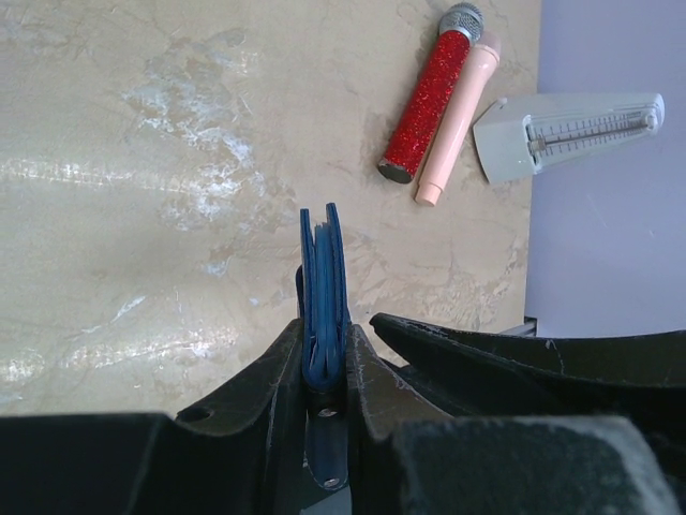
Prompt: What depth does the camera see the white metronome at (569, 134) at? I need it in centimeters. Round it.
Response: approximately 51 centimeters

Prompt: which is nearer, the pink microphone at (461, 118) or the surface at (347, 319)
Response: the surface at (347, 319)

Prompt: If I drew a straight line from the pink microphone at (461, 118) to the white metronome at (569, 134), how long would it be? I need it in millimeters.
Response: approximately 142 millimeters

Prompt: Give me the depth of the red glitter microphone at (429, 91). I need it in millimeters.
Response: approximately 458 millimeters

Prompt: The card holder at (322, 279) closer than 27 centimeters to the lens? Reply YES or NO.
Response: YES

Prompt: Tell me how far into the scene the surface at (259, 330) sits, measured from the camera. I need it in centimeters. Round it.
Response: approximately 38 centimeters

